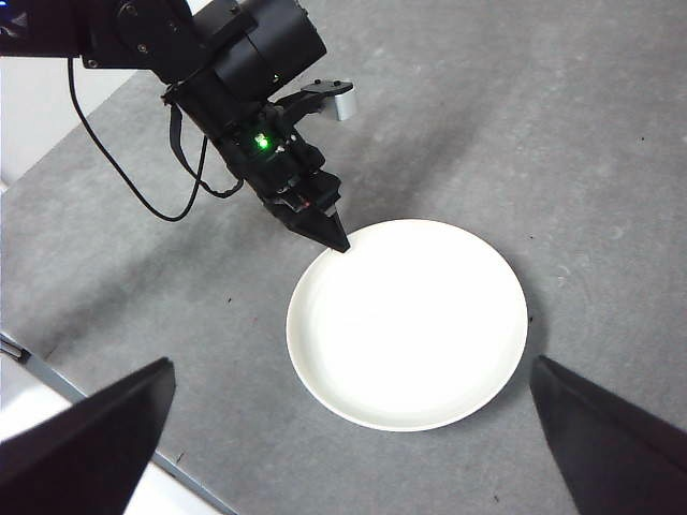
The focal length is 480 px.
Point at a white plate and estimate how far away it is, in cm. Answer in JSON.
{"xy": [406, 324], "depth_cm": 44.1}
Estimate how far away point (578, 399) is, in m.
0.10
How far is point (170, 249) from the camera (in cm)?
57.7
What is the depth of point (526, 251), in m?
0.46
